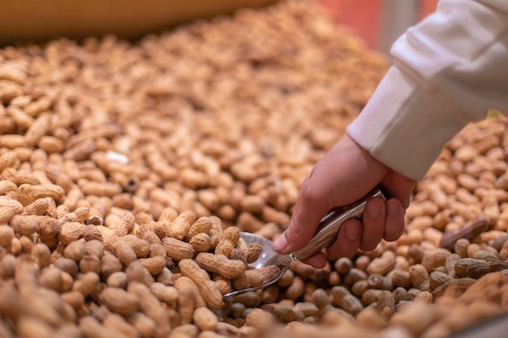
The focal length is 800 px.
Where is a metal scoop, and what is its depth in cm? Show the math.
Pixel: (312, 246)
Opposite edges: (222, 295), (383, 194)
Size in pixels = √((383 − 222)² + (295 − 194)²) = 190 px
Actual size ≈ 15.6 cm
Distance = focal length × actual size / size in pixels = 800 × 15.6 / 190 = 65.7 cm
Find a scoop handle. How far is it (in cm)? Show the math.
Pixel: (334, 224)
Opposite edges: (295, 258), (378, 187)
Size in pixels = √((378 − 295)² + (258 − 187)²) = 109 px
Actual size ≈ 8.9 cm
Distance = focal length × actual size / size in pixels = 800 × 8.9 / 109 = 65.3 cm
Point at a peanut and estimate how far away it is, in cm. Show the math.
Pixel: (202, 282)
Opposite edges: (182, 259), (221, 306)
Size in pixels = √((221 − 182)² + (306 − 259)²) = 61 px
Actual size ≈ 4.8 cm
Distance = focal length × actual size / size in pixels = 800 × 4.8 / 61 = 63.0 cm
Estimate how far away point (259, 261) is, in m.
0.696
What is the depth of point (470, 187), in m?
0.796
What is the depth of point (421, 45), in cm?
58.9
